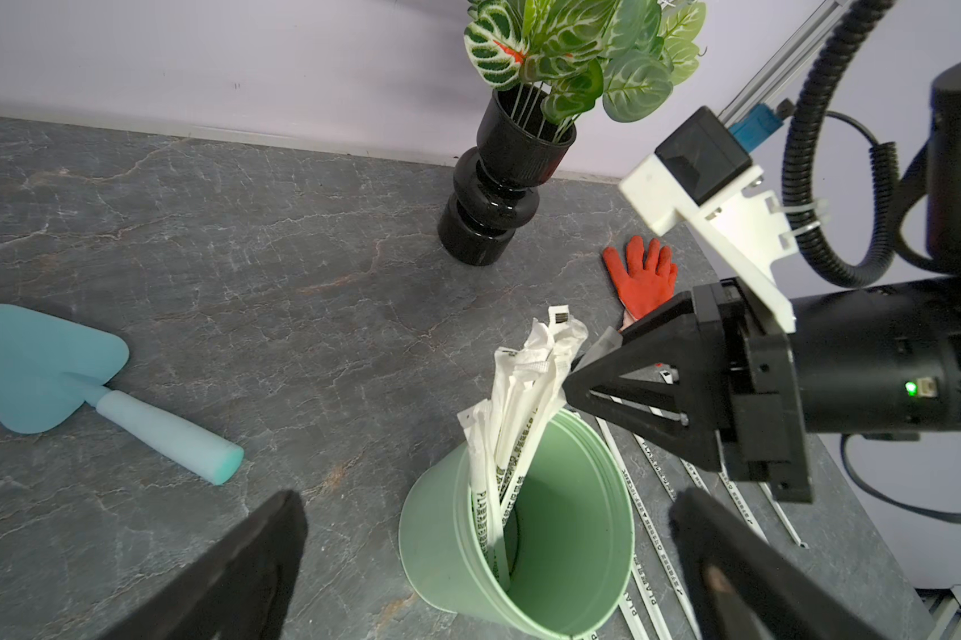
Prompt: So that the arms' paths don't cross, which object should the left-hand arm in the image handle, the mint-green cup located at x=573, y=575 or the teal trowel located at x=39, y=364?
Response: the teal trowel

Prompt: If only the right half of the picture were blacked out, would the teal trowel located at x=39, y=364 be mostly blacked out too?
Response: no

